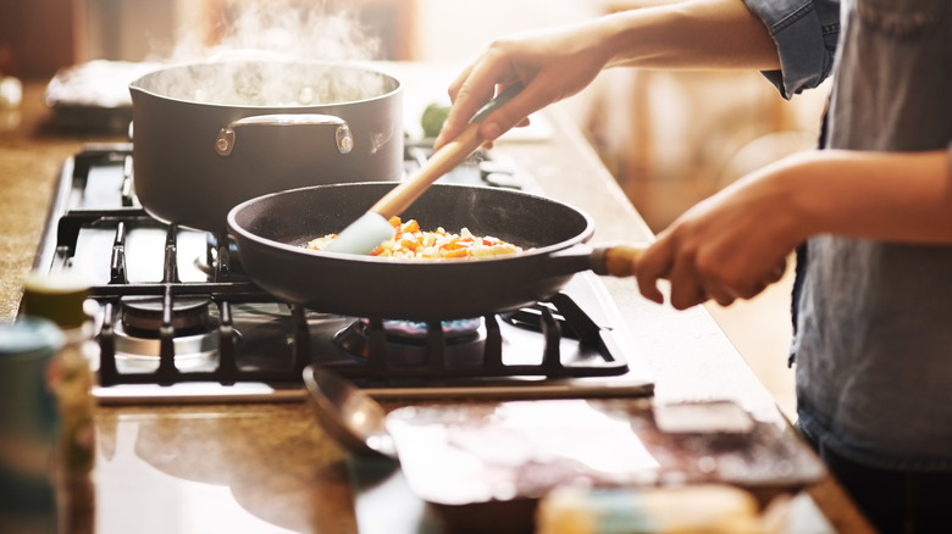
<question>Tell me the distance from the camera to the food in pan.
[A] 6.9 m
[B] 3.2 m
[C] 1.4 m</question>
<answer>C</answer>
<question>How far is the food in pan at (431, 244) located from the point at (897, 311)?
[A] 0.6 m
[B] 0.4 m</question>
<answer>B</answer>
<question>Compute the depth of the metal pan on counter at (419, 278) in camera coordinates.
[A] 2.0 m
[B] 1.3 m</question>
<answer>B</answer>
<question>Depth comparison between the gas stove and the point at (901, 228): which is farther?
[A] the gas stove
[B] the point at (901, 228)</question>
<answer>A</answer>
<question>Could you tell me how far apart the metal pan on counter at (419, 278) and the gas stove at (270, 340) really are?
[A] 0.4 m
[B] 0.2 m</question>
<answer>B</answer>
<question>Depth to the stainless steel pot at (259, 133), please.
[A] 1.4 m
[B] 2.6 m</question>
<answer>A</answer>
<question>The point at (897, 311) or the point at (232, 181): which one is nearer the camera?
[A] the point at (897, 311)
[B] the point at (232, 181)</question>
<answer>A</answer>
